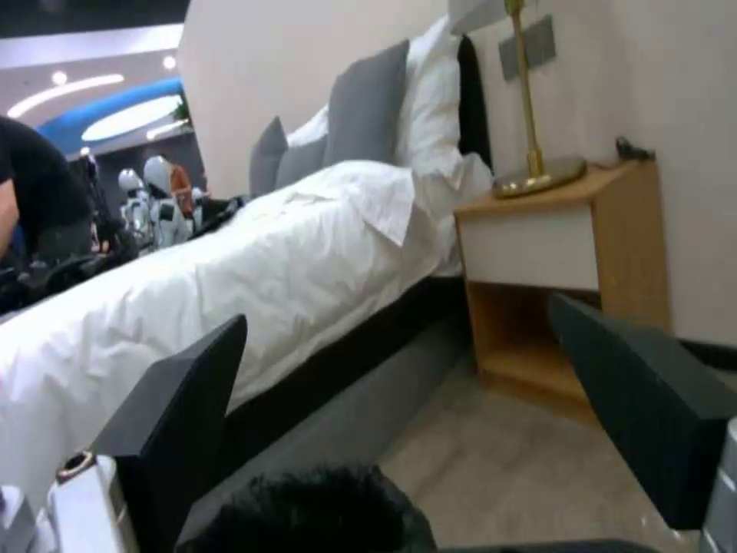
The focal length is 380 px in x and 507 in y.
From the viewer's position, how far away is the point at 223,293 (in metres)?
0.79

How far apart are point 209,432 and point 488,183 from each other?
4.172 feet

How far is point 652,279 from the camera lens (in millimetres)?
909

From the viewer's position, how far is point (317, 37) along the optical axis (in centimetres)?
185.2

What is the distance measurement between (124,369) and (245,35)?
2.19 m

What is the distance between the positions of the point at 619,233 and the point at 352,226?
602 millimetres

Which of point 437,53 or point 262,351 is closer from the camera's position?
point 262,351

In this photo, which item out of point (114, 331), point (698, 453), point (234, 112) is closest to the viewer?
point (698, 453)

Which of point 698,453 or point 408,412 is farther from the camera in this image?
point 408,412

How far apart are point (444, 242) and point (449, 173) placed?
0.21m

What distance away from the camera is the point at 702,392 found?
77 mm

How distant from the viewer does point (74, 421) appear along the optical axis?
631mm

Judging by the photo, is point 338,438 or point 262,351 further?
point 338,438

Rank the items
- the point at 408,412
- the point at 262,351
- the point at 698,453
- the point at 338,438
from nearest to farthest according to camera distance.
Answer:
the point at 698,453, the point at 262,351, the point at 338,438, the point at 408,412

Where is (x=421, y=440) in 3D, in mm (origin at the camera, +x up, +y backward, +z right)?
(-352, -1055, 149)

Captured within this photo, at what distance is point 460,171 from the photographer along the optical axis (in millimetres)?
1190

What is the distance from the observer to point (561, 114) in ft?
3.55

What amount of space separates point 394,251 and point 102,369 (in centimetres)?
63.8

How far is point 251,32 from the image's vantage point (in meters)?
2.34

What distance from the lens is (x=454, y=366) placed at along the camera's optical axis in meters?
1.31

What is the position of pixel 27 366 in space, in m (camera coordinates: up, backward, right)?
(-0.116, -0.617, -0.562)

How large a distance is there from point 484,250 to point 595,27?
0.51 metres

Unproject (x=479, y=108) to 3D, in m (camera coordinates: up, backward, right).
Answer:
(0.414, -1.264, 0.374)
